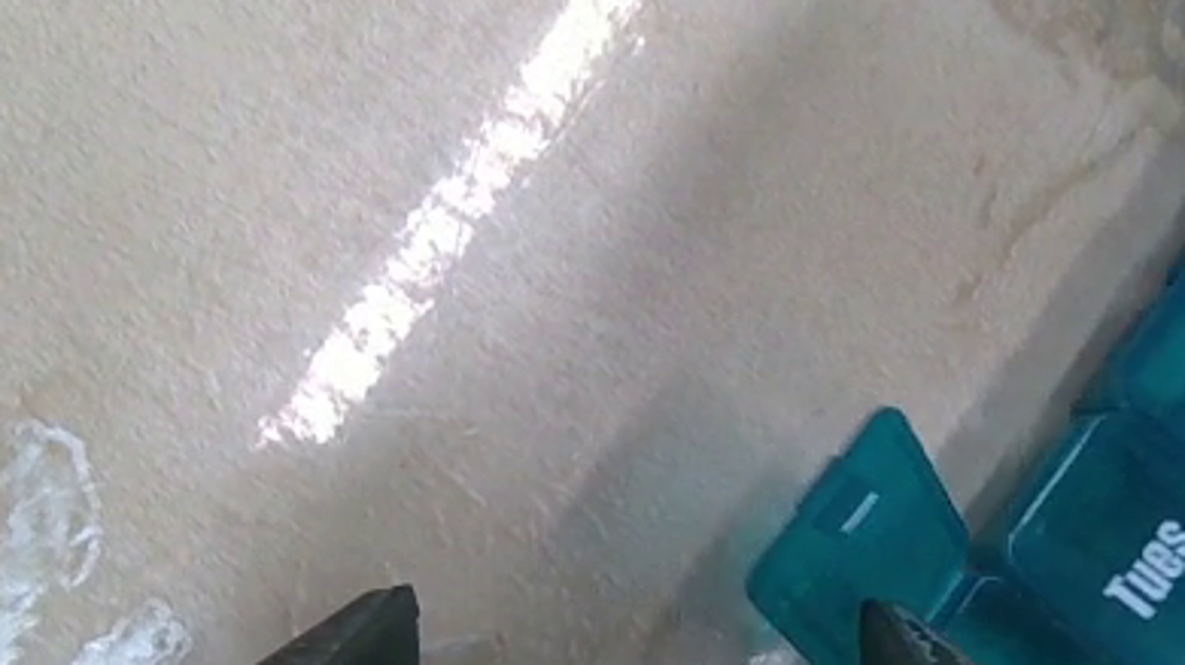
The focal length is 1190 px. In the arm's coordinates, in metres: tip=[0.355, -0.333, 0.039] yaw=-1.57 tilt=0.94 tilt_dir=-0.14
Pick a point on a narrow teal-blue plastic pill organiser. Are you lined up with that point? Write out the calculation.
Narrow teal-blue plastic pill organiser: at (1137, 578)
Spot straight below the gripper: (608, 611)
Error right in the picture ≈ 0.073 m
Error up in the picture ≈ 0.006 m
Picture right, in the arm's axes = (cos(yaw), sin(yaw)) = (cos(-1.57), sin(-1.57)) = (0.001, -1.000)
Picture up, in the arm's axes = (-sin(yaw), cos(yaw)) = (1.000, 0.001)
Move = error right × picture right + error up × picture up = 0.073 × (0.001, -1.000) + 0.006 × (1.000, 0.001) = (0.006, -0.073) m
Target = tip + move = (0.355, -0.333) + (0.006, -0.073) = (0.361, -0.406) m
Length of the move = √(0.006² + (-0.073)²) = 0.073 m
Lined up (within 0.02 m)? 0.073 ≥ 0.02, so no
